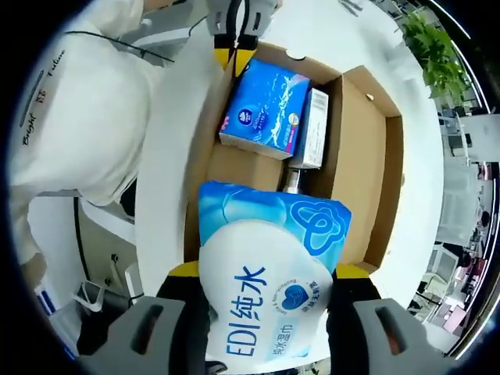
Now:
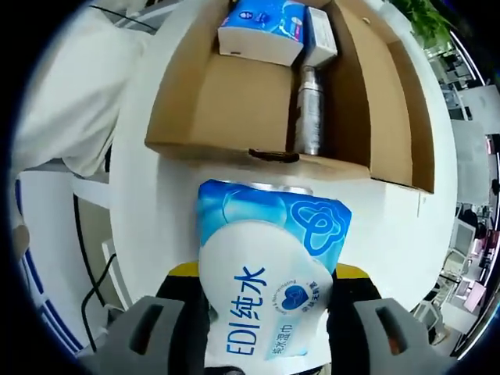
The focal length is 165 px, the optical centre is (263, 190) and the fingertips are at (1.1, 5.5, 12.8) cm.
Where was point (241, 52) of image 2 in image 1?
[239, 146]
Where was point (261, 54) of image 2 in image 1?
[256, 150]
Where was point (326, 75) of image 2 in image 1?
[309, 178]
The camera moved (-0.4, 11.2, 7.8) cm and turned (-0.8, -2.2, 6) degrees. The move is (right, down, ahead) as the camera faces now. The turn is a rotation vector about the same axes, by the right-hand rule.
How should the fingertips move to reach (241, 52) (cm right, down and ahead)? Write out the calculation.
Same point in image 1: (239, 146)
Lens distortion: too large to triangulate
Depth ≈ 15.3 cm
Right of the camera ≈ -2.9 cm
Down from the camera ≈ -17.5 cm
Offset = (right, down, depth) − fingertips = (-2.9, -17.5, 15.3) − (1.1, 5.5, 12.8) = (-4.0, -23.0, 2.5) cm
Is that point where the fingertips would close? no
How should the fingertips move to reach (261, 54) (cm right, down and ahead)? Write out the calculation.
Same point in image 1: (256, 150)
Lens distortion: too large to triangulate
Depth ≈ 15.4 cm
Right of the camera ≈ -0.3 cm
Down from the camera ≈ -17.1 cm
Offset = (right, down, depth) − fingertips = (-0.3, -17.1, 15.4) − (1.1, 5.5, 12.8) = (-1.4, -22.6, 2.6) cm
Is that point where the fingertips would close? no
